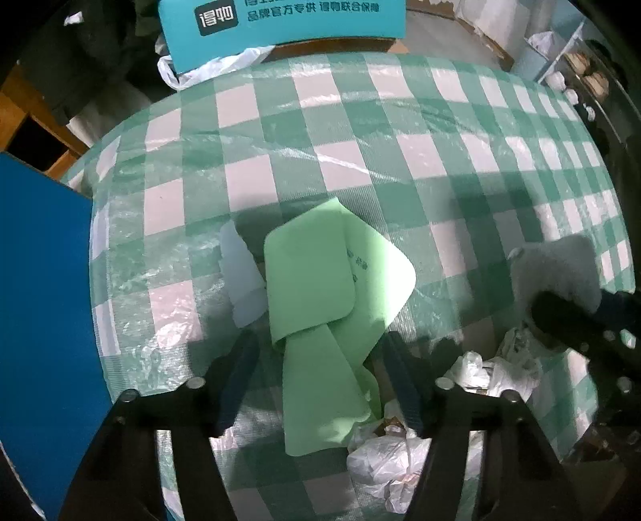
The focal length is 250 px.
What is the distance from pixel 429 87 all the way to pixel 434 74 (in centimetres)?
2.0

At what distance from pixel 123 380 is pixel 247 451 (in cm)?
9.1

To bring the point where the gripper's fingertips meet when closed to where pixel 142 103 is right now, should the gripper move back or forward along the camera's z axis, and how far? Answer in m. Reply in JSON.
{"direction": "forward", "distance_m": 0.278}

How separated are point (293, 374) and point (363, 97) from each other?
18.6cm

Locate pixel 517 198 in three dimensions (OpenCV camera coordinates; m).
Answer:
(0.164, -0.059, 0.148)

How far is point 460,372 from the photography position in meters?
0.100

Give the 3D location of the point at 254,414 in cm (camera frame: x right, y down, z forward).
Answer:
(-3.6, 8.1, 11.8)

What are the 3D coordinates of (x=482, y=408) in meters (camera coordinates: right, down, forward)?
(0.056, 0.048, 0.060)

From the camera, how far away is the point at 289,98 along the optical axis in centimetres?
14.3

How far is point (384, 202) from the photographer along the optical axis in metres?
0.144

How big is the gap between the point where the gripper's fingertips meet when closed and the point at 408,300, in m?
0.056

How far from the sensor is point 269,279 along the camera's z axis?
4.73 inches

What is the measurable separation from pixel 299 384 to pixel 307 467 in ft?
0.205

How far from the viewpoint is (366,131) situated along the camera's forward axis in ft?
0.481

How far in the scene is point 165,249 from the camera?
0.127m

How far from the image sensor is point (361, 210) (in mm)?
143

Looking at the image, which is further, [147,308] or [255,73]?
[255,73]

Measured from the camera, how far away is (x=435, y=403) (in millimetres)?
66

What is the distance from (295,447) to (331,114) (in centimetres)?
21.3

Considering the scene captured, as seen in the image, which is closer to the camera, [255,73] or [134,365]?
[134,365]

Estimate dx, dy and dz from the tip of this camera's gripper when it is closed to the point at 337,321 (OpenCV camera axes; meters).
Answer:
(0.010, -0.007, 0.001)

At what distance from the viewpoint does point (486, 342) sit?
5.24 inches

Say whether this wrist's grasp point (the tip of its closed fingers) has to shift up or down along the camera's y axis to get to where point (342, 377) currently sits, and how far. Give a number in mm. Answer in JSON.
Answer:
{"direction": "down", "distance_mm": 18}

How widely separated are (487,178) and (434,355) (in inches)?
5.45
